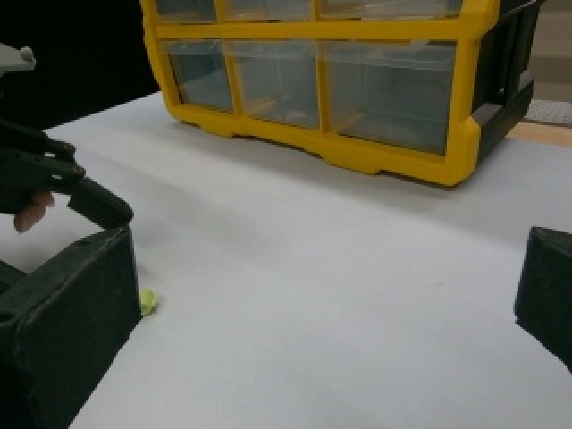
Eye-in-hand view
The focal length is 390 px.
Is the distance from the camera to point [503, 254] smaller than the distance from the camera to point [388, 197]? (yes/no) yes
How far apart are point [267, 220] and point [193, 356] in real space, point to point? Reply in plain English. distance from point [267, 220] to point [193, 356] is roughly 4.8 inches
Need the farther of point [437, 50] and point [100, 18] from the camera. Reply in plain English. Of point [437, 50] and point [100, 18], the more remote from the camera is point [100, 18].
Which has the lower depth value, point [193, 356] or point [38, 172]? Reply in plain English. For point [193, 356] versus point [38, 172], closer to the camera is point [193, 356].
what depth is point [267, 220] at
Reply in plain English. The photo places point [267, 220] at a depth of 11.5 inches.
